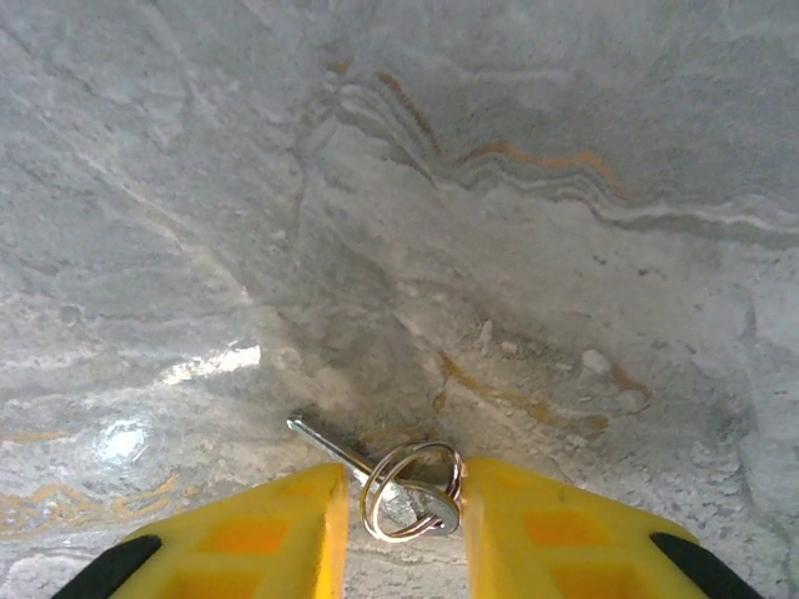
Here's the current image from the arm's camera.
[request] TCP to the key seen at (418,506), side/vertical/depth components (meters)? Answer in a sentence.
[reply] In gripper coordinates, the offset from the fingertips to the key seen at (418,506) is 0.003 meters to the right, 0.008 meters down and 0.002 meters forward.
